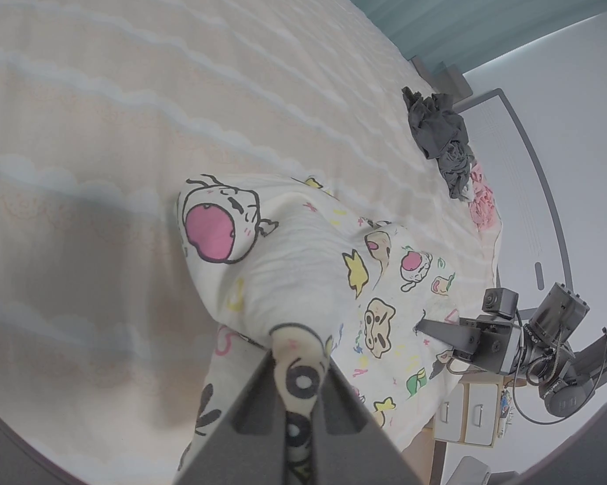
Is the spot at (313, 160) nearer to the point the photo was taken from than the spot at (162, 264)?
no
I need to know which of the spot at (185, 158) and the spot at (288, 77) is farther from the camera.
the spot at (288, 77)
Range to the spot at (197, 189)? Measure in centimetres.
10.3 centimetres
